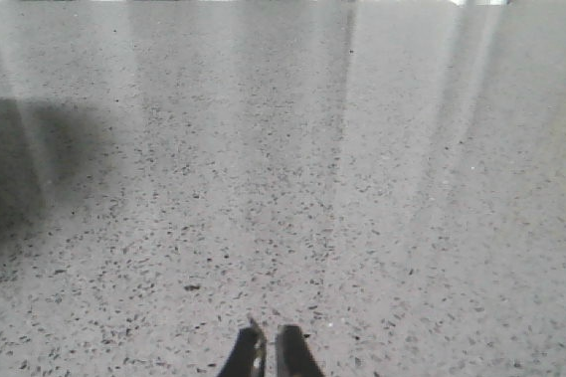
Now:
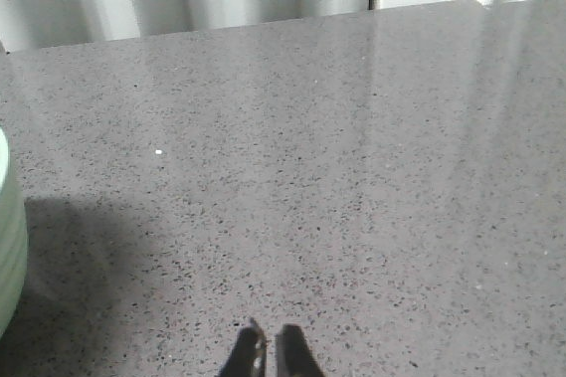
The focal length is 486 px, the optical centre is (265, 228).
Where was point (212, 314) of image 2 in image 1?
[171, 189]
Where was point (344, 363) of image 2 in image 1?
[305, 228]
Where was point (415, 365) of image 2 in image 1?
[377, 233]
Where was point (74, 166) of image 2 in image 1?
[42, 79]
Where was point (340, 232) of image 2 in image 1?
[310, 139]
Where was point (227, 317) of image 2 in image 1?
[186, 191]
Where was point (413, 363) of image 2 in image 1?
[375, 231]
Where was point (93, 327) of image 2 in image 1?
[41, 191]
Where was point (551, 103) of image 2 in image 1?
[518, 67]
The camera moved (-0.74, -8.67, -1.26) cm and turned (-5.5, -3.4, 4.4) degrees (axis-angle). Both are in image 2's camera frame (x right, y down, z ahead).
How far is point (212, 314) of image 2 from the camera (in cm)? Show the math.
Match in image 1: (171, 189)
Lens distortion: small
With the camera's turn undone = (171, 189) rotated by (5.5, 3.4, -4.4) degrees = (195, 148)
Parallax in y = 148 - 314 = -166 px
Pixels from centre = 148 - 228 = -80 px
Depth = (focal length * move down - pixels from centre * move ahead) / parallax = (486 * (-8.67) - (-80) * (-1.26)) / (-166) = (-4213.62 - 100.8) / (-166) = -4314.42 / (-166) = 26.0 cm
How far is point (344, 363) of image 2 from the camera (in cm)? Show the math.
Match in image 1: (305, 228)
Lens distortion: small
With the camera's turn undone = (305, 228) rotated by (5.5, 3.4, -4.4) degrees = (333, 177)
Parallax in y = 177 - 363 = -186 px
Pixels from centre = 177 - 228 = -51 px
Depth = (focal length * move down - pixels from centre * move ahead) / parallax = (486 * (-8.67) - (-51) * (-1.26)) / (-186) = (-4213.62 - 64.26) / (-186) = -4277.88 / (-186) = 23.0 cm
